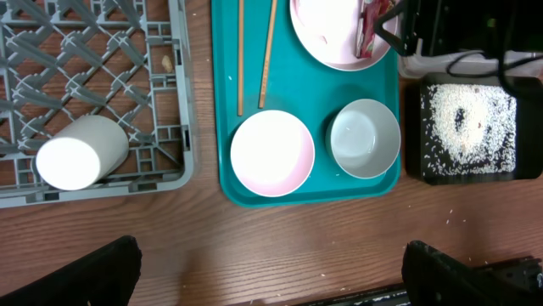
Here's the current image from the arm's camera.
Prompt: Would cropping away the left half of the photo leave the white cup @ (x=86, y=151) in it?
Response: no

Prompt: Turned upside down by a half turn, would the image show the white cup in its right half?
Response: yes

